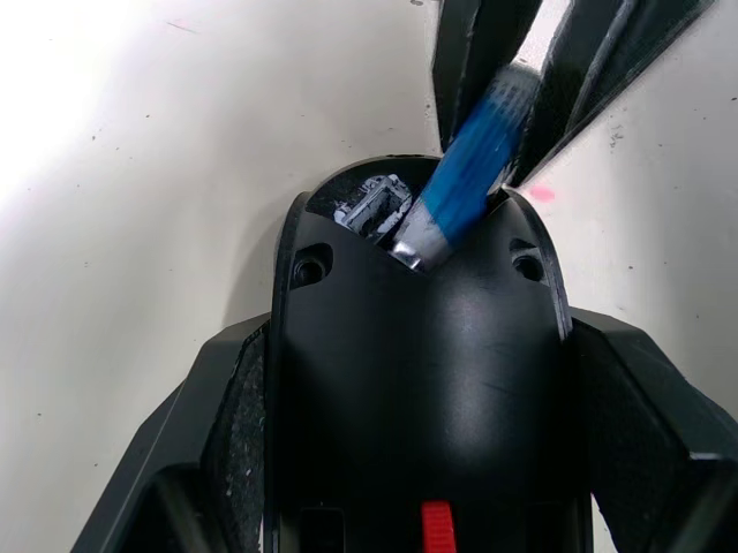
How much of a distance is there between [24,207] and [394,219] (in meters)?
0.099

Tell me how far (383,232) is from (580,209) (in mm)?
68

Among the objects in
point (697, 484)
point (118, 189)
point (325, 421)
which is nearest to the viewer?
point (697, 484)

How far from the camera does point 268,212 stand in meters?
0.116

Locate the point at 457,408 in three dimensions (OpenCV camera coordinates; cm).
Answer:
(1.5, 2.3, 7.9)

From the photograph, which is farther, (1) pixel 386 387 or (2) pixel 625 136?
(2) pixel 625 136

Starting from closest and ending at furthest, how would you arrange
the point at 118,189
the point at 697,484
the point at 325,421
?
the point at 697,484 → the point at 325,421 → the point at 118,189

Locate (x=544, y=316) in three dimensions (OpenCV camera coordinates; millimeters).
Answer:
(33, 7, 86)

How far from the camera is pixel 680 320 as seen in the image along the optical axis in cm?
11.2

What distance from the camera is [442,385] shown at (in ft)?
0.263

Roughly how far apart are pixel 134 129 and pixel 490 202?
101mm

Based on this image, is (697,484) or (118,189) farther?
(118,189)

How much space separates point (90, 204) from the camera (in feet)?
0.382

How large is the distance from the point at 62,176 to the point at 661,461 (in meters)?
0.145

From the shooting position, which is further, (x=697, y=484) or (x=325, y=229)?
(x=325, y=229)

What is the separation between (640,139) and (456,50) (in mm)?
83

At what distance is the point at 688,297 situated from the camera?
0.373 feet

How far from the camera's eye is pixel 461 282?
0.276 feet

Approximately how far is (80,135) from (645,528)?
0.508ft

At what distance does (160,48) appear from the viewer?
0.139 meters

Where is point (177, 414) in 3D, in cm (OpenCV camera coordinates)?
(-2.6, 1.8, 6.1)

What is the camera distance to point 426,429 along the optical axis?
0.078m

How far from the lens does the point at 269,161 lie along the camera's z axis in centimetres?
12.2
